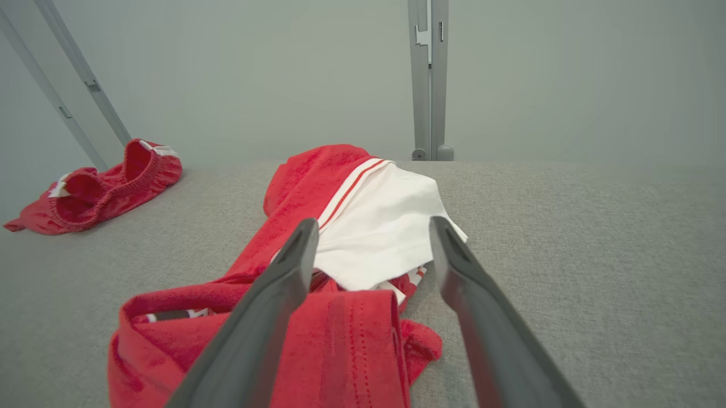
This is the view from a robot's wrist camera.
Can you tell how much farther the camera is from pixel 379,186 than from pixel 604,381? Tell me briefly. It's 9 cm deeper.
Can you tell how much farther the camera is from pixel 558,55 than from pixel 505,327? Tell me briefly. It's 46 cm deeper.
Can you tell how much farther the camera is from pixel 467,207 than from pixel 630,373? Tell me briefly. It's 13 cm deeper.
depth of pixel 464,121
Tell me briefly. 64 cm.
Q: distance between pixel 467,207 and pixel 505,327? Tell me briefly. 22 cm or so.
